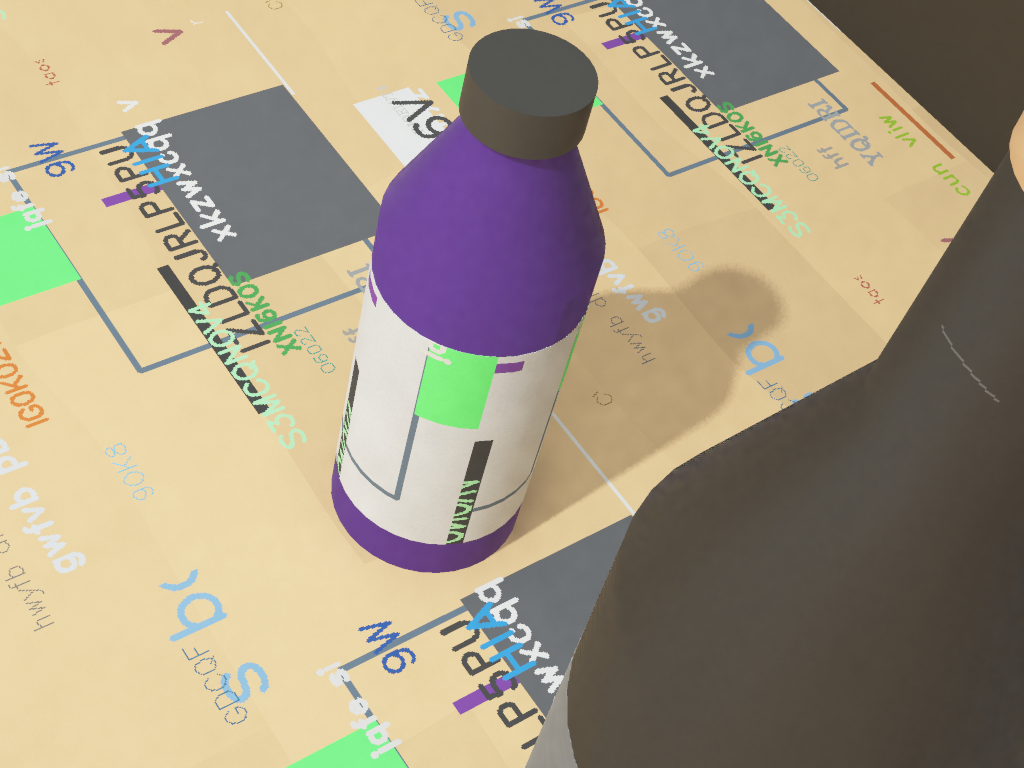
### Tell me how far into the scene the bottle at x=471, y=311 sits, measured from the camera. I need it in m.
0.392 m.

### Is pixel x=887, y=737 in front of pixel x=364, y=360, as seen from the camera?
yes

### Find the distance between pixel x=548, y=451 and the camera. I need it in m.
Around 0.515 m.

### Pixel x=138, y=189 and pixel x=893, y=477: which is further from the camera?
That would be pixel x=138, y=189.

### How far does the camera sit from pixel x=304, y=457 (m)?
Estimated at 0.496 m.

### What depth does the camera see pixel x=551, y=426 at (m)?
I'd estimate 0.522 m.

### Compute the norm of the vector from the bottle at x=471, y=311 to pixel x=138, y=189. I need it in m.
About 0.204 m apart.

